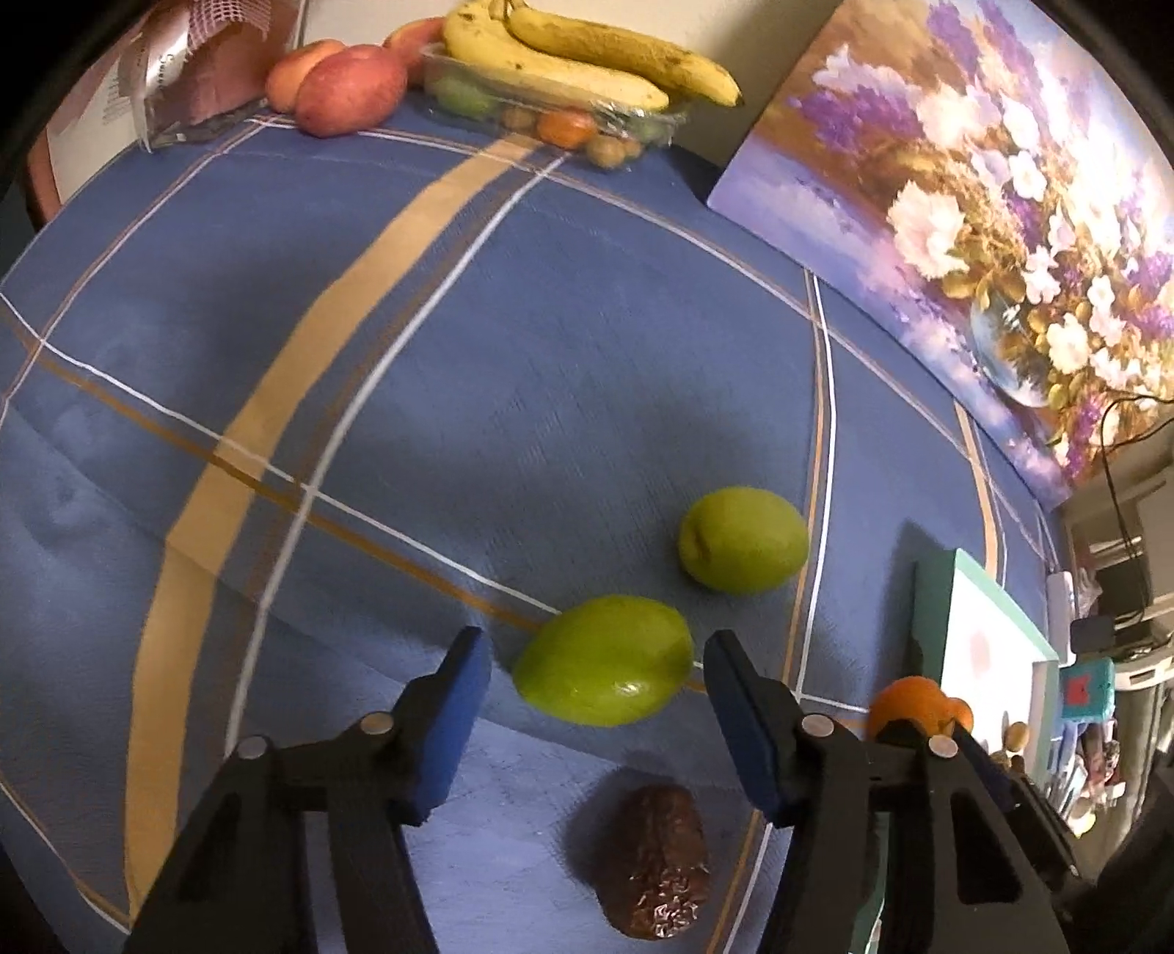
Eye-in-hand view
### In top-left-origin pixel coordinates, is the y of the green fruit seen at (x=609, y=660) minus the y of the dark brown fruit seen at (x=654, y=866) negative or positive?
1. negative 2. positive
1

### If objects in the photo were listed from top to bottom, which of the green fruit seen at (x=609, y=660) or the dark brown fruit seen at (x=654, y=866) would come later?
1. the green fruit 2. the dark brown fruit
2

